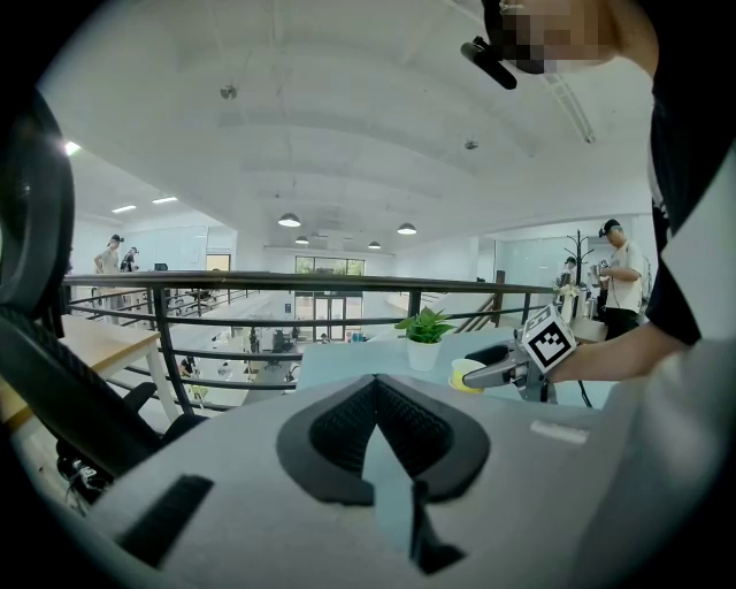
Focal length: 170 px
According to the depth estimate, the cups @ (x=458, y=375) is 0.30 meters from the camera.
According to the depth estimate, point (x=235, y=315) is 3.49 meters from the camera.
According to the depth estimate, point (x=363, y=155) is 3.25 meters from the camera.
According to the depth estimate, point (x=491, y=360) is 0.32 meters from the camera.
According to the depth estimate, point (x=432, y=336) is 0.50 meters from the camera.
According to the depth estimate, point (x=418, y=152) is 3.00 meters from the camera.
